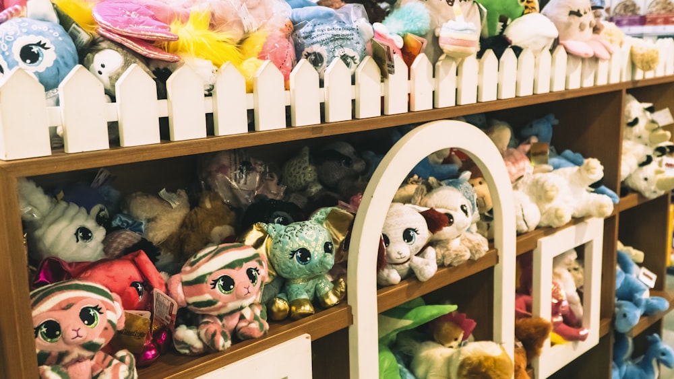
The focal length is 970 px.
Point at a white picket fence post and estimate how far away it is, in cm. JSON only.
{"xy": [83, 112], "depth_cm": 139.5}
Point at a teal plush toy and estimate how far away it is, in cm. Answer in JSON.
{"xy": [302, 266], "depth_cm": 169.5}
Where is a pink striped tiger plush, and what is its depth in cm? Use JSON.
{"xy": [220, 297], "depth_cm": 158.7}
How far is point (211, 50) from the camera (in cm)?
161.3
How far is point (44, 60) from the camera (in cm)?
142.3
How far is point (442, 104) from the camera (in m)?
1.922
